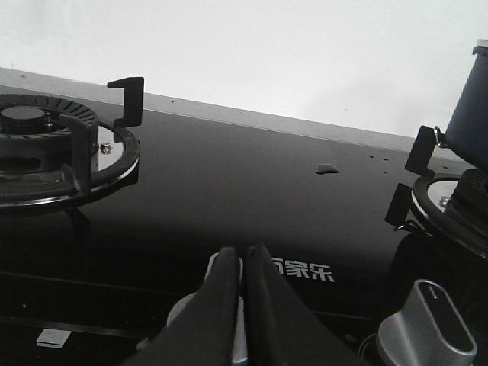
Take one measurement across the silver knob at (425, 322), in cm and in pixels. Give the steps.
Physical size ≈ 3.7 cm
Opposite edges: (380, 322), (464, 322)
Apparent size = 464 - 380 = 84 px
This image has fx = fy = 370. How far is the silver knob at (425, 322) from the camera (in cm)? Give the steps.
Distance from the camera = focal length * physical size / apparent size = 370 * 3.7 / 84 = 16.3 cm
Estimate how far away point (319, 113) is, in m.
0.570
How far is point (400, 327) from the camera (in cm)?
18.4
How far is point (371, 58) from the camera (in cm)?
53.8
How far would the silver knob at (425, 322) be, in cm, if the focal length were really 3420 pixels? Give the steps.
Distance from the camera = focal length * physical size / apparent size = 3420 * 3.7 / 84 = 150.6 cm
